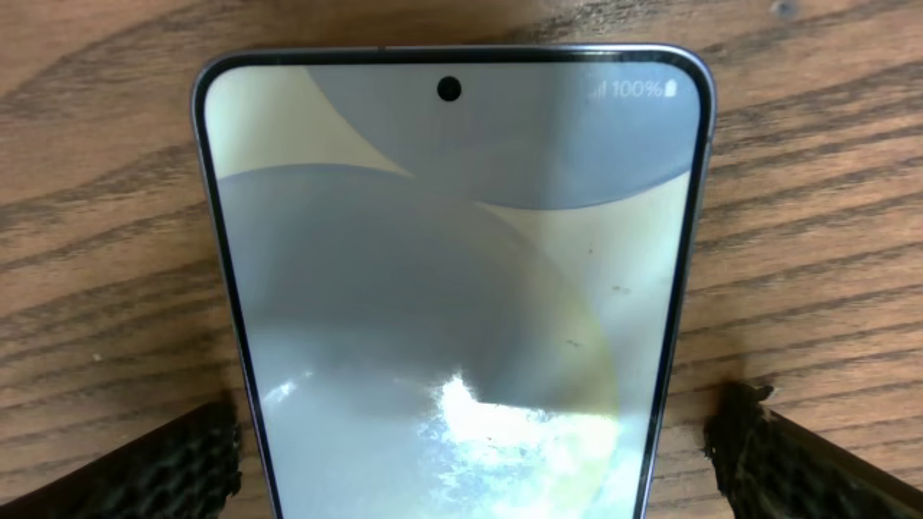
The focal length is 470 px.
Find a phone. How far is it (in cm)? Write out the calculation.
Location: (456, 185)
Edge pixels: (227, 281), (684, 281)
Span in pixels = 684 - 227 = 457 px
Real span ≈ 7.5 cm
Depth = focal length * real span / span in pixels = 470 * 7.5 / 457 = 7.7 cm
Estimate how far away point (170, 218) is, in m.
0.081
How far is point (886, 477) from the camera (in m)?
0.066
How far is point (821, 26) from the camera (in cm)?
7.1
